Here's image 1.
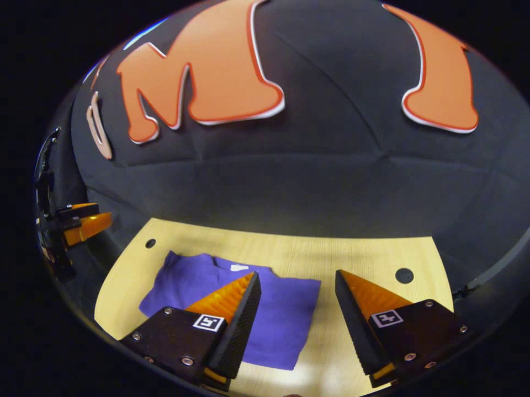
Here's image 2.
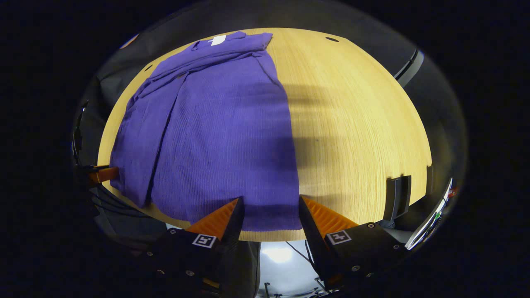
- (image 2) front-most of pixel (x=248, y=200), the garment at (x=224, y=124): pixel (x=248, y=200)
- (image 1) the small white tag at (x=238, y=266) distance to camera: 0.409 m
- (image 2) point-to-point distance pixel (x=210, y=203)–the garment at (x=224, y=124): 0.103 m
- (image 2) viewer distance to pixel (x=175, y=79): 0.184 m
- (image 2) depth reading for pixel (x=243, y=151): 0.138 m
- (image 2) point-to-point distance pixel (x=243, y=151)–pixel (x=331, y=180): 0.101 m
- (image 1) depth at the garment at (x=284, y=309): 0.296 m
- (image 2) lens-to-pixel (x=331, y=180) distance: 0.130 m
